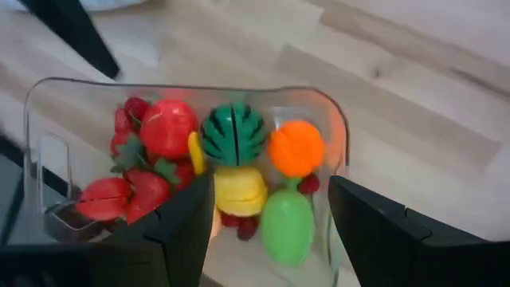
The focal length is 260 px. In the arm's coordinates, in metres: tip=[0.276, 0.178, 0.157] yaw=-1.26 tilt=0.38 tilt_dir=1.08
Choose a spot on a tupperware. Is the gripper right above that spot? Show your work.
Tupperware: pixel (335, 112)
Spot straight below the gripper: (304, 151)
Gap right in the picture ≈ 0.026 m
Gap up in the picture ≈ 0.035 m
Picture right, in the arm's axes = (cos(yaw), sin(yaw)) = (cos(-1.26), sin(-1.26)) = (0.306, -0.952)
Picture up, in the arm's axes = (-sin(yaw), cos(yaw)) = (0.952, 0.306)
Move = gap right × picture right + gap up × picture up = 0.026 × (0.306, -0.952) + 0.035 × (0.952, 0.306) = (0.041, -0.014) m
New position = tip + move = (0.276, 0.178) + (0.041, -0.014) = (0.317, 0.164) m
Length of the move = √(0.041² + (-0.014)²) = 0.043 m
Lined up (within 0.02 m)? 0.043 ≥ 0.02, so no
